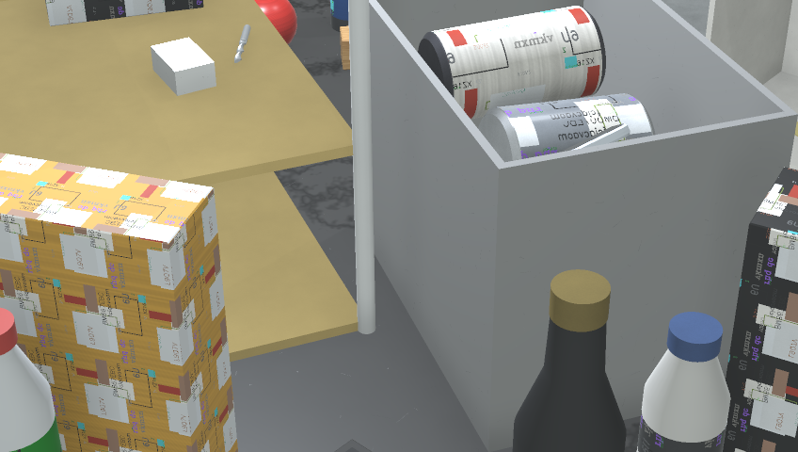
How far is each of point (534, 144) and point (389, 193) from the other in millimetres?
152

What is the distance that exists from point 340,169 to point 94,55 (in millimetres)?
259

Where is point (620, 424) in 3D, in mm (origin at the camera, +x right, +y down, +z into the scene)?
(117, 105, 747)

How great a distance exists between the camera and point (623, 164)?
2.803 feet

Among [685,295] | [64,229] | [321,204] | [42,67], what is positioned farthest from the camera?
[321,204]

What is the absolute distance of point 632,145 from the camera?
84.9 centimetres

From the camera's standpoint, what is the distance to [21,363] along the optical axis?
79.1cm

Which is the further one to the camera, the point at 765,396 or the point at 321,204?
the point at 321,204

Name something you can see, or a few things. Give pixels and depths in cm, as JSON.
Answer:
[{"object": "block", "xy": [183, 66], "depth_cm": 103.1}, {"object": "can", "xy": [518, 59], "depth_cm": 98.3}]

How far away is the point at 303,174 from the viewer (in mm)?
1250

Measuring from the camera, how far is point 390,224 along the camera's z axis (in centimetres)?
108.1

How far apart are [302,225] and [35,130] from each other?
25.5 centimetres

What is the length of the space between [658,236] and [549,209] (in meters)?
0.085

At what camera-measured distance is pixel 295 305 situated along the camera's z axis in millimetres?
1073

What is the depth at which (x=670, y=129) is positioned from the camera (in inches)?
40.67

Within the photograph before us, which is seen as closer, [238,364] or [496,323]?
[496,323]

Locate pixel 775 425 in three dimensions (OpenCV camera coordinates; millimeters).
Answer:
(232, 122, 870)

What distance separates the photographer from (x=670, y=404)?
0.807 m
